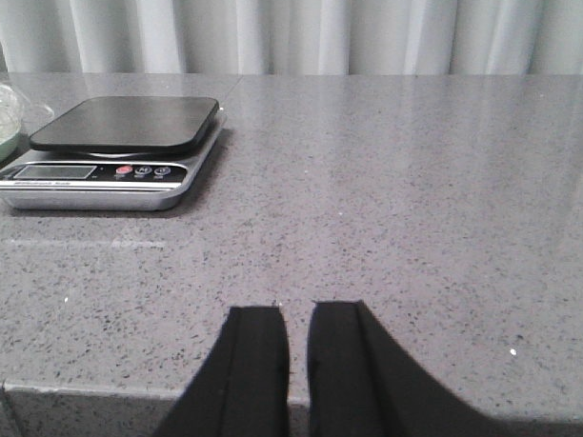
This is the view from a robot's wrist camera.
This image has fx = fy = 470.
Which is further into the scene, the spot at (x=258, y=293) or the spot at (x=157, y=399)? The spot at (x=258, y=293)
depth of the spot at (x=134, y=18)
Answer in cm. 76.5 centimetres
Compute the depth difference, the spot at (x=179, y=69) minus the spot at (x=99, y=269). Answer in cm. 48.8 centimetres
